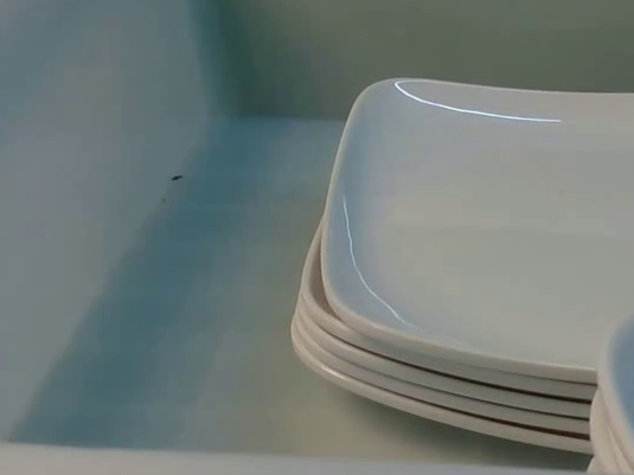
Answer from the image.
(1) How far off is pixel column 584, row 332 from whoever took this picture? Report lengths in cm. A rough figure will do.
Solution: Pixel column 584, row 332 sits about 36cm away.
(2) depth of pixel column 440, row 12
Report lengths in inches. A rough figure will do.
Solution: Approximately 23in.
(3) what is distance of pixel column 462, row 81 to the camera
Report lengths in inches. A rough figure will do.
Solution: That's 23in.
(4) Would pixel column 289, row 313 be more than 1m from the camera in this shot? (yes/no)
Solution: No.
